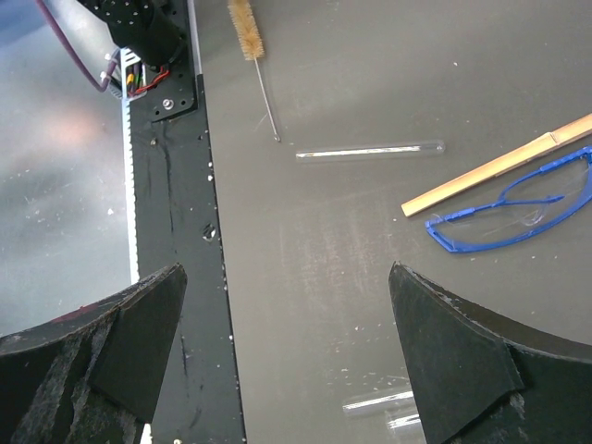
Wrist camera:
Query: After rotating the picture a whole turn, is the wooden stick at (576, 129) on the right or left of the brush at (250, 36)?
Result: right
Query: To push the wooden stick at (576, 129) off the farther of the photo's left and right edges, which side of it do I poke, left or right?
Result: right
